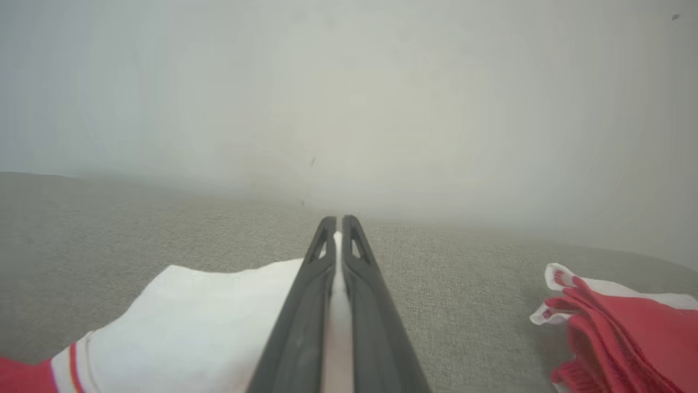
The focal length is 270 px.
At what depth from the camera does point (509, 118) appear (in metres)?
0.334

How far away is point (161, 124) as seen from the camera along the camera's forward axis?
1.436ft

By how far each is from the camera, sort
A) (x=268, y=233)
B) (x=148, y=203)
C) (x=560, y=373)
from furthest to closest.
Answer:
(x=148, y=203) > (x=268, y=233) > (x=560, y=373)

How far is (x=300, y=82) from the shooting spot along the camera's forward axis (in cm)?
36.1

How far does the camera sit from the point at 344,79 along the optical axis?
348 mm

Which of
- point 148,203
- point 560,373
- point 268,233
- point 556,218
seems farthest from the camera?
point 556,218

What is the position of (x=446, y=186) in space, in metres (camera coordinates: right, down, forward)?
(0.147, -0.046, 0.403)

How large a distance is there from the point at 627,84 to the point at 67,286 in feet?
1.953

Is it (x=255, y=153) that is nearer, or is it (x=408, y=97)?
(x=408, y=97)

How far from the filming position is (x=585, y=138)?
32.8cm

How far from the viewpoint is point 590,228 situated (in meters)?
0.392

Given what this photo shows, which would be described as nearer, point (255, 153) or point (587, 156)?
point (587, 156)

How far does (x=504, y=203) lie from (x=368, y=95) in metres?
0.254

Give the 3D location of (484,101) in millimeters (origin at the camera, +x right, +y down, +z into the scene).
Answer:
(169, -145, 330)

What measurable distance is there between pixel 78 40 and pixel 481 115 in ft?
1.981

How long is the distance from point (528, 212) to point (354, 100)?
306 mm

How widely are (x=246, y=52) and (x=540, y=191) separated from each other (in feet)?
1.479

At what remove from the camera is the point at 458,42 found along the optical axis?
30.2cm

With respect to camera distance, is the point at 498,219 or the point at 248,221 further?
the point at 498,219

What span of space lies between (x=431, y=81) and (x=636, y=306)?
293 millimetres

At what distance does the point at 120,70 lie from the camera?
0.398m

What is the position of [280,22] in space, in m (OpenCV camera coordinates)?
(-0.086, -0.242, 0.325)

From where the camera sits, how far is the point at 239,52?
353 mm
